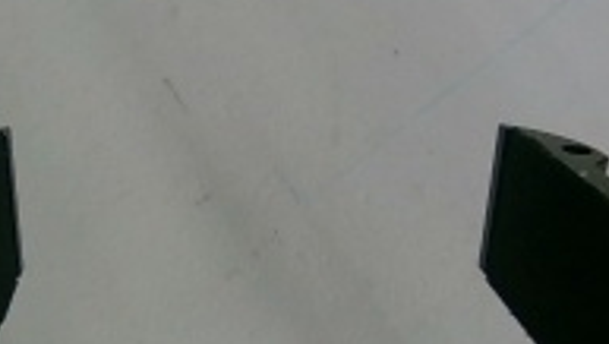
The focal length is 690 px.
If you stretched a string from point (x=455, y=301) straight to the white table cover at (x=254, y=285), how long would it be? No need to be exact.

3 inches

Find the depth of the white table cover at (x=254, y=285). No need to be exact.

10 inches

Looking at this photo, what's the depth of point (x=175, y=11)? No need to be exact.

10 inches

Checking: how far is point (x=471, y=71) from my camera right now? No need to be exact.

10 inches

